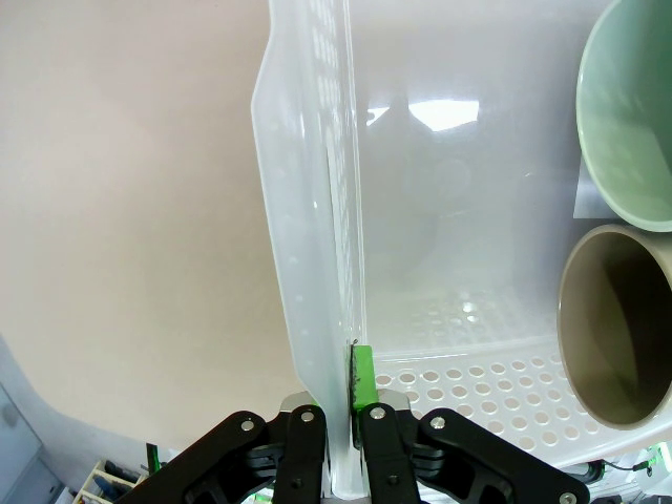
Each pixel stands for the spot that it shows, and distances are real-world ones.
Q: distance between the spot at pixel <205, 277> and the spot at pixel <268, 130>?
A: 17.2 centimetres
Q: Depth estimate for the spot at pixel <505, 104>, please.
A: 15.6 centimetres
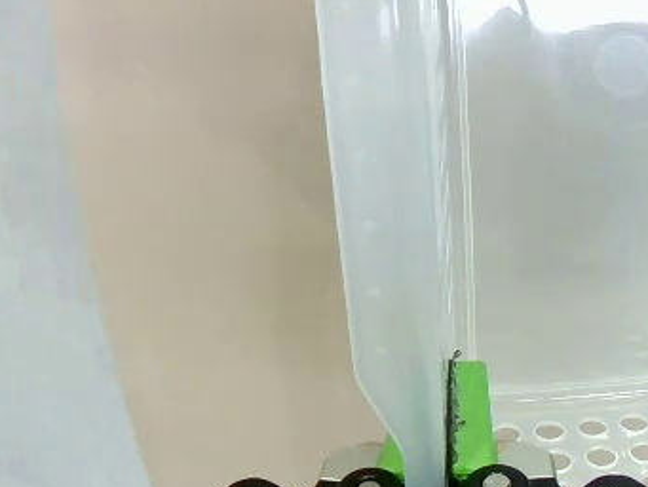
Q: distance between the spot at pixel <59, 411> and the spot at pixel <569, 204>?
A: 158.4 centimetres
Q: Depth estimate for the spot at pixel <569, 204>, please.
A: 19.0 centimetres
